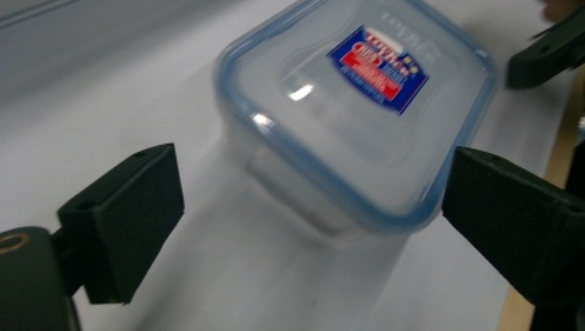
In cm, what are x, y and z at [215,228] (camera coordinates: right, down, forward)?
(-3.3, 2.6, 12.7)

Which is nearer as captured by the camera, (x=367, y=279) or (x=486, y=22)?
(x=367, y=279)

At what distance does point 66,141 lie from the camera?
0.127 meters

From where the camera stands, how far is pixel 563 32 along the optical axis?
0.127 metres

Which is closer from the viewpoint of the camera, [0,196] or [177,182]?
[177,182]

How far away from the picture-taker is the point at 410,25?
0.139 metres

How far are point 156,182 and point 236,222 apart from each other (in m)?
0.055

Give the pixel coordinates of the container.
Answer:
[358, 117]

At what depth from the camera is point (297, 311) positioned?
0.121 metres

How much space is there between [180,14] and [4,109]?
0.098 metres

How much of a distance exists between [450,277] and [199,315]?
0.117m

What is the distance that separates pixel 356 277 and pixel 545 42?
13.2 cm

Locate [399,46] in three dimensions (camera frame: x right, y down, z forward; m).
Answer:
(0.047, -0.053, 0.131)

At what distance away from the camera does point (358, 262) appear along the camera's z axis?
0.136m

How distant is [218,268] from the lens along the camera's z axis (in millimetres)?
120

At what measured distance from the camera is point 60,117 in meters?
0.130

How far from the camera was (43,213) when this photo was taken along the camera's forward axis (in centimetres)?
11.3

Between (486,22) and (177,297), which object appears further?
(486,22)
